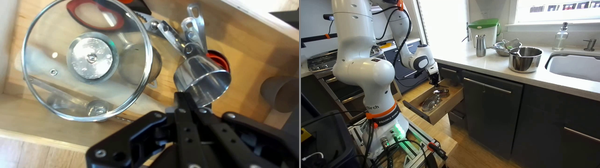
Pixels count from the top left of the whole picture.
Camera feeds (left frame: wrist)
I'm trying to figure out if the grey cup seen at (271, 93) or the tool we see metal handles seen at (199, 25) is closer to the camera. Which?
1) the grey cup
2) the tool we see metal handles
2
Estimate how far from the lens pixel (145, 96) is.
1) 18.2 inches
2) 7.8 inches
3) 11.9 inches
3
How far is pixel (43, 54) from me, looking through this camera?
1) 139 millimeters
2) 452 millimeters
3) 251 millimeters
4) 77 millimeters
3
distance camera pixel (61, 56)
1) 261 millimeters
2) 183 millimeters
1
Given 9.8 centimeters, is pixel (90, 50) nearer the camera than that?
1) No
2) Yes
1
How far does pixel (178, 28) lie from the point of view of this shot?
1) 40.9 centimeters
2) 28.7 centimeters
2
